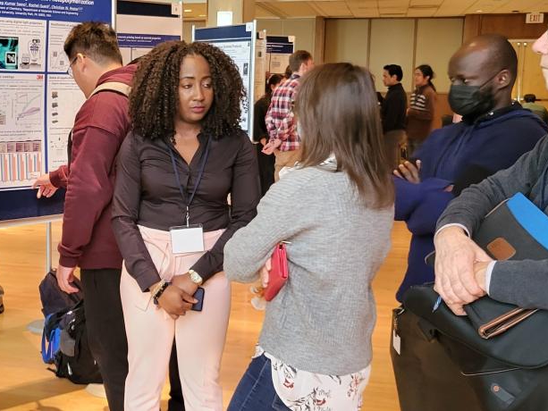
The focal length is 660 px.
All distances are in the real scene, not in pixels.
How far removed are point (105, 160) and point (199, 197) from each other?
1.31ft

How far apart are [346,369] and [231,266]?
398 millimetres

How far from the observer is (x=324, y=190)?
1.64 metres

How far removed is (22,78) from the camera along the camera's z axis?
3.02 m

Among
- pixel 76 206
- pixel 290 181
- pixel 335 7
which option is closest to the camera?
pixel 290 181

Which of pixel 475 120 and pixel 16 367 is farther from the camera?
pixel 16 367

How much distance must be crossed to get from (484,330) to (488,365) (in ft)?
0.27

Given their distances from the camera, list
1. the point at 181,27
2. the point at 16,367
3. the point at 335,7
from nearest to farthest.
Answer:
1. the point at 16,367
2. the point at 181,27
3. the point at 335,7

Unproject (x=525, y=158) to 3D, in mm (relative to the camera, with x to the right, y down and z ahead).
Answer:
(603, -113, 1561)

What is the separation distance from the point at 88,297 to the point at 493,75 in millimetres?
1677

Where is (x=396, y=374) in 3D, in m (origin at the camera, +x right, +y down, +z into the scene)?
(0.36, 0.49, 1.90)

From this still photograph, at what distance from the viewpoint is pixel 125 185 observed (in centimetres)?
225

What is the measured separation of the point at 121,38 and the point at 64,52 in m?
1.50

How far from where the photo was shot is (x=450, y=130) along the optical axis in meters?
2.09

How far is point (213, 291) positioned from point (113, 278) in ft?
1.60

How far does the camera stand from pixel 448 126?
210 centimetres

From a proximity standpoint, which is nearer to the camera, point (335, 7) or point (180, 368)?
point (180, 368)

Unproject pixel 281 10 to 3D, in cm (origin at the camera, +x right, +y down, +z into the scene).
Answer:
(16, -434, 1469)

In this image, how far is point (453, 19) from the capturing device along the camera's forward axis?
15156 mm

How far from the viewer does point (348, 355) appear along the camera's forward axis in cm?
169

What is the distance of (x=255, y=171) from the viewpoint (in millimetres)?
2382

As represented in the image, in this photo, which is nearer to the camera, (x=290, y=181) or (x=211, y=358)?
(x=290, y=181)

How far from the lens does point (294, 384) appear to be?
167cm
